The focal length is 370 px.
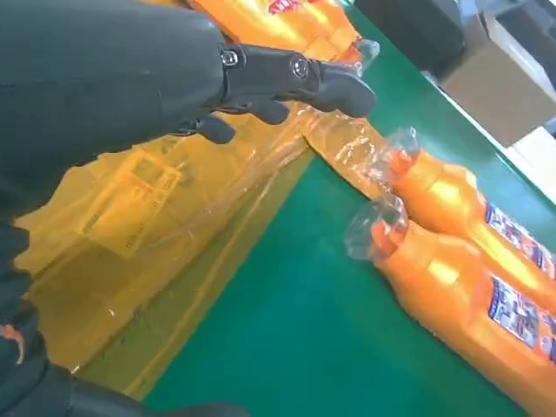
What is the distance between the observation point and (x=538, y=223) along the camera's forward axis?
24.38 inches

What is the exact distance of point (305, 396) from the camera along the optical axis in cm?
22.9

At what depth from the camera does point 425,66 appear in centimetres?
70.0

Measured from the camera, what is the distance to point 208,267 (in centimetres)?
24.2

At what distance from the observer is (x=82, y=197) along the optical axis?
0.218 metres

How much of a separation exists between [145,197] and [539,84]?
2.413 ft

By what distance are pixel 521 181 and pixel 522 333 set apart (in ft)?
1.674

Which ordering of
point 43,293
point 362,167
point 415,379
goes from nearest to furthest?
point 43,293
point 415,379
point 362,167

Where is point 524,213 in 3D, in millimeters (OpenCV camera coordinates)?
(414, 8, 605)

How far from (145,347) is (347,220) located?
0.213m

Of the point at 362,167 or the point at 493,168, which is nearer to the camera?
the point at 362,167

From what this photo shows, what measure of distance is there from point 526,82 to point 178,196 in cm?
69.4

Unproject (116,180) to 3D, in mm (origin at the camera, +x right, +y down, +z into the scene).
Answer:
(-100, -18, 235)

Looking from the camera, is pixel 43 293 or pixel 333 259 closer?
pixel 43 293

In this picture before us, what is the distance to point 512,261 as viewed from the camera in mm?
343

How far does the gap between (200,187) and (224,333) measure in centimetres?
10.3

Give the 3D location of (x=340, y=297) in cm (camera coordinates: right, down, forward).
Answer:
(4.9, 7.0, 29.0)

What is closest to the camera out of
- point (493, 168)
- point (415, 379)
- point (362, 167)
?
point (415, 379)

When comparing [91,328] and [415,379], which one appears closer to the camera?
[91,328]

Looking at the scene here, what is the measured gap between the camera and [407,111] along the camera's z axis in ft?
1.839

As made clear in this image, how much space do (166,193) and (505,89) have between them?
68.9cm

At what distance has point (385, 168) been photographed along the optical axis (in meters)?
0.366

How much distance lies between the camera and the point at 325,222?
32.9 cm
